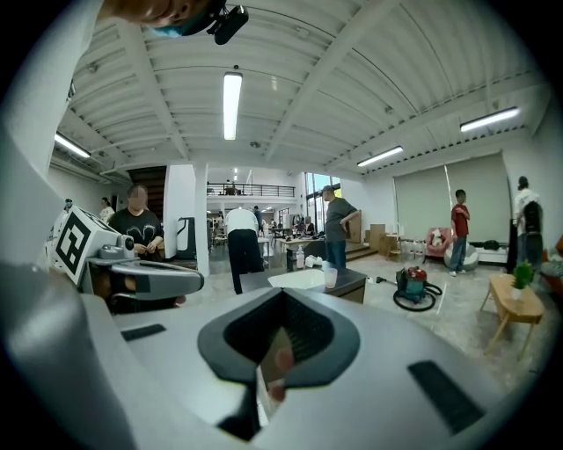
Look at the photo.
> Could you check which is nearer to the camera, the spot at pixel 247,123 or the spot at pixel 293,141?
the spot at pixel 247,123
> Which is closest to the camera between the spot at pixel 300,116 and the spot at pixel 163,171?
the spot at pixel 300,116
> Need the farther of the spot at pixel 294,266 and the spot at pixel 207,141 from the camera.
the spot at pixel 207,141
> is the camera less than 180 centimeters away from the spot at pixel 357,157
(Y/N)
N
> Taking depth into account, what's the distance between the spot at pixel 300,116 and the spot at pixel 293,141?
about 69 centimeters
